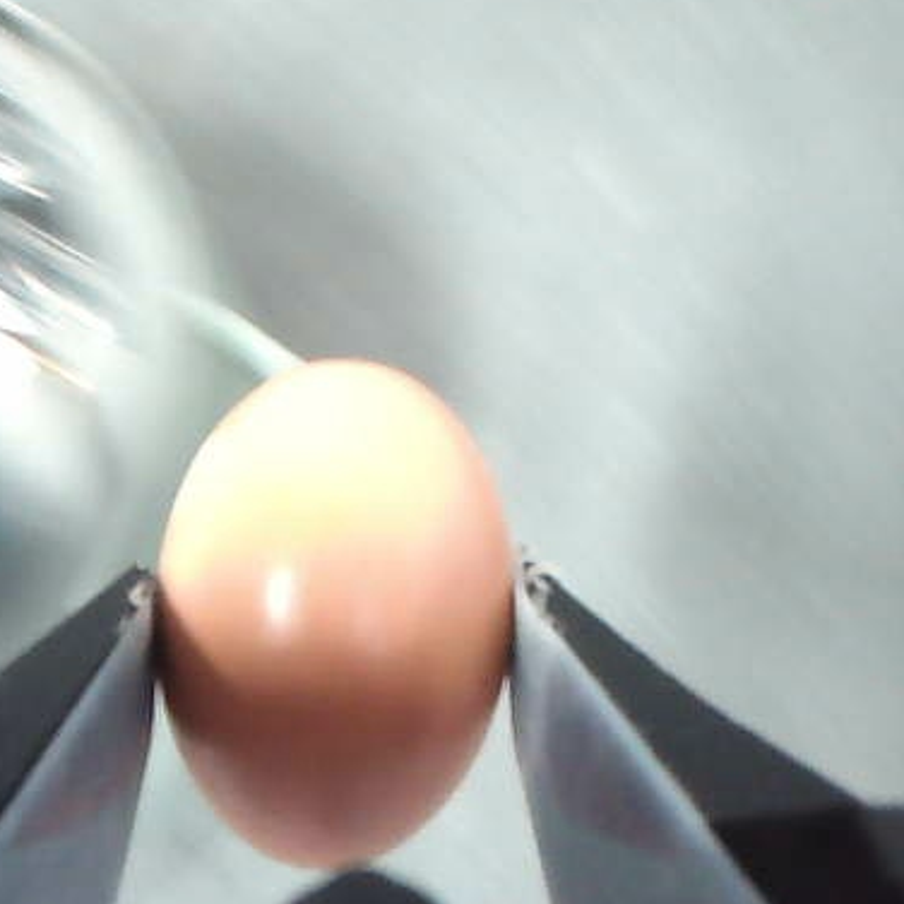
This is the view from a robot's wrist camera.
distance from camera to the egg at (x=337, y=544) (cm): 11.0
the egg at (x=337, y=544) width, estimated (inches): 1.5
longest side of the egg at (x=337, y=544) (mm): 57
